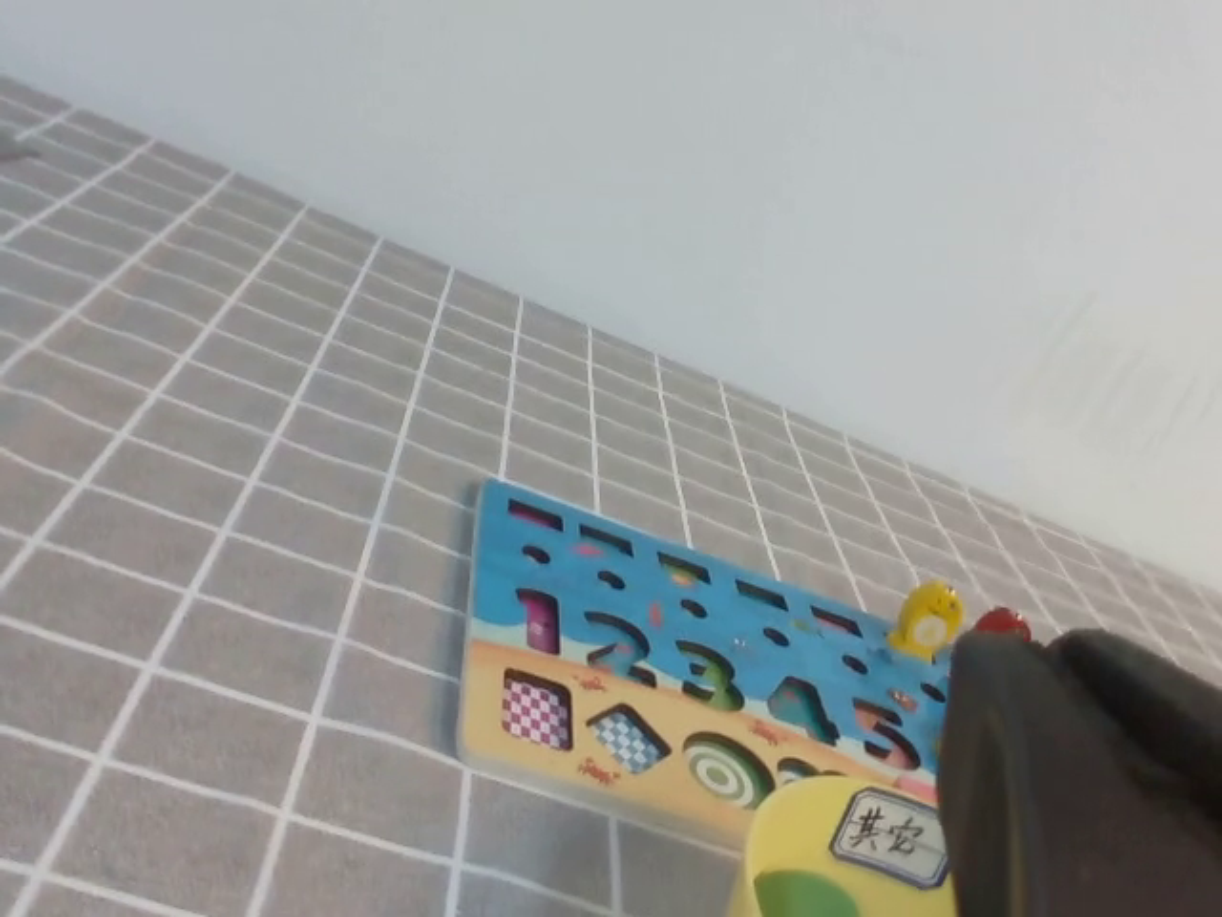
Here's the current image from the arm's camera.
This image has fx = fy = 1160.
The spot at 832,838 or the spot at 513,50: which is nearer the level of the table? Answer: the spot at 832,838
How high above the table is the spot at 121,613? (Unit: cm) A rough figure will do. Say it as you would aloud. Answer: zero centimetres
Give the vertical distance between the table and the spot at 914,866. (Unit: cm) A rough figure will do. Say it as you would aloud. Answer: three centimetres
